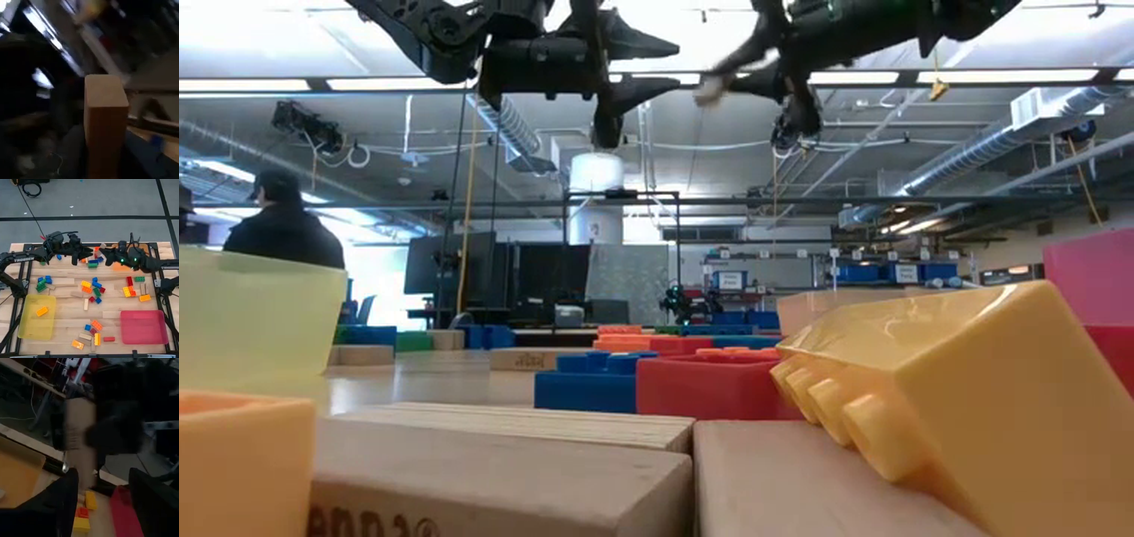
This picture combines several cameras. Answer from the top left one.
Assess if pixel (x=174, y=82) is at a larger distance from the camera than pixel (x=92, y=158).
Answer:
Yep
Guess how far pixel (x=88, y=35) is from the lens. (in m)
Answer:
3.17 m
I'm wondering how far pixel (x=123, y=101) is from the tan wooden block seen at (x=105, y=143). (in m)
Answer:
0.02 m
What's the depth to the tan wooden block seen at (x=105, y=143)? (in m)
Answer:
0.08 m
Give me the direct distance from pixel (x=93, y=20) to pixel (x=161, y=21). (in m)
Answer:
0.98 m
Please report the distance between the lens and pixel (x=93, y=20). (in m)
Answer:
3.29 m
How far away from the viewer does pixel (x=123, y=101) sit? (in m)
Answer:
0.08 m
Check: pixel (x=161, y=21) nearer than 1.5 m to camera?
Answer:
Nope
